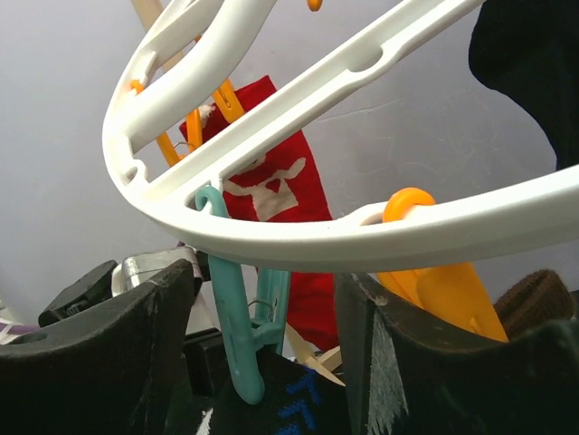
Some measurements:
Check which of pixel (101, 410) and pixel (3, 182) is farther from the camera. Pixel (3, 182)
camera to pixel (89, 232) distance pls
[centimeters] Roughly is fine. 61 cm
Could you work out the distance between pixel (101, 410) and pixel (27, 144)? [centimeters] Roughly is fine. 62 cm
